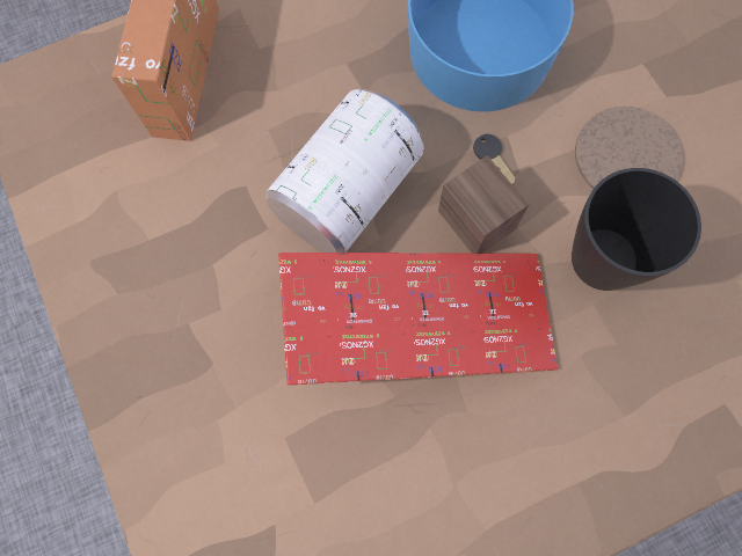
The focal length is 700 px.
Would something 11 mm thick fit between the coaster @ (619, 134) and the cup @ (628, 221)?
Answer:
yes
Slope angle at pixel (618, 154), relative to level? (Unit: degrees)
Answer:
0
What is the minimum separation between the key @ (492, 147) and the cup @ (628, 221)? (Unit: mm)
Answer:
66
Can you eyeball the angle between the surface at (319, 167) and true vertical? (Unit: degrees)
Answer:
80
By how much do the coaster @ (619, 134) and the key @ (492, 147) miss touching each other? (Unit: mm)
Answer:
53
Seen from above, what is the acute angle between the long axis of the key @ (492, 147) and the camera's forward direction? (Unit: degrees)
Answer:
26
